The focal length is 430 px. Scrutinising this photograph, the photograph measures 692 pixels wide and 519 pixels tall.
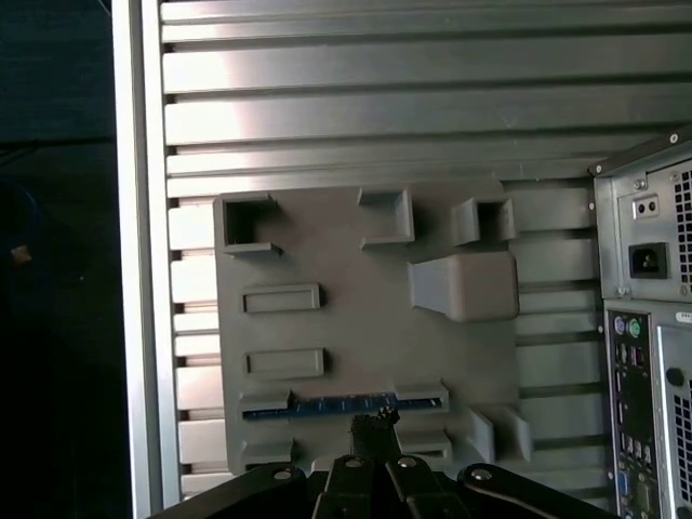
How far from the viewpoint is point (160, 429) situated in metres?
0.316

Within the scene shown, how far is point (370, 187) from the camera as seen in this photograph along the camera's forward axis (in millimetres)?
280

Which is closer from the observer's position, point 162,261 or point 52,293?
point 162,261

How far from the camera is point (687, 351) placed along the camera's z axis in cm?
24.2

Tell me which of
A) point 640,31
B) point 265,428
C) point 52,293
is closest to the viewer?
point 265,428

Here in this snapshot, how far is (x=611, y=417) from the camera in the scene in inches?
12.19

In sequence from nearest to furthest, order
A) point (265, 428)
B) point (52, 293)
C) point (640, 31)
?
1. point (265, 428)
2. point (640, 31)
3. point (52, 293)

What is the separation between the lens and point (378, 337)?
31.5cm

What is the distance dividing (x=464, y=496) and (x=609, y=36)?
1.221 feet

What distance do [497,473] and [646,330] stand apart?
0.224 meters

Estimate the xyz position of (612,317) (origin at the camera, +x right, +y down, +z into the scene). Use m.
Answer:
(0.195, 0.038, 0.308)

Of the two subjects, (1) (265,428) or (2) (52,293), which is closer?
(1) (265,428)

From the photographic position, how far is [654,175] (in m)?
0.278

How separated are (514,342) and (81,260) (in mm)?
1163

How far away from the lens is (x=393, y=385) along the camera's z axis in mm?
314

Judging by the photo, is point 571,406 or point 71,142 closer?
point 571,406

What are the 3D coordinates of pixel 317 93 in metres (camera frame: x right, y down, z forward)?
(-0.021, -0.131, 0.326)

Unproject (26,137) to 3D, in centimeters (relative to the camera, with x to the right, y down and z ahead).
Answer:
(-86.7, -34.8, 115.3)

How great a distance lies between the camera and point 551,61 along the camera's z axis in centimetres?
33.0

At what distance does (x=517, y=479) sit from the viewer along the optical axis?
0.355 feet

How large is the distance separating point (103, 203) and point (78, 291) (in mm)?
242

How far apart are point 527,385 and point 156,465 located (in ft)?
0.933
